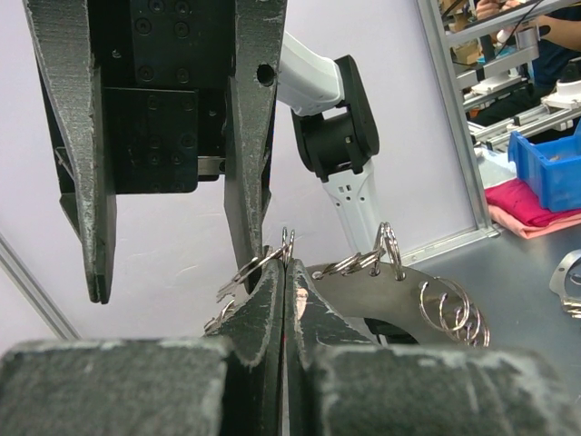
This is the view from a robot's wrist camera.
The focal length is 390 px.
In this image, the depth of point 73,202 is roughly 0.17 m.
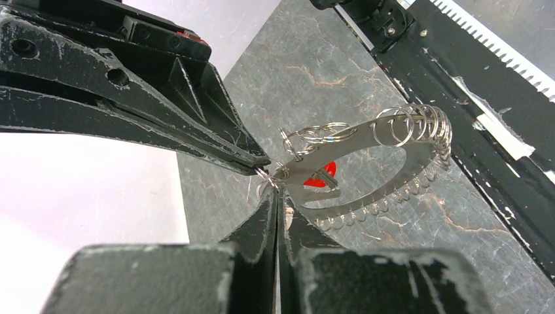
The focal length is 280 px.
In this image, the depth of point 175,79 is roughly 0.16 m.
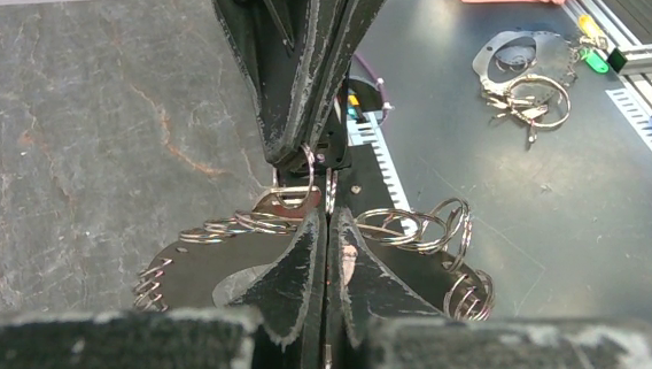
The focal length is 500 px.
In this image, the depth of point 193,135 is roughly 0.57 m.
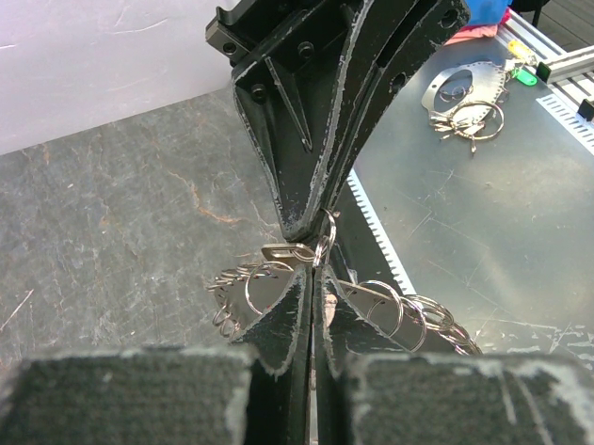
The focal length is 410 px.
In this image, the depth of point 286,212 is roughly 0.17 m.
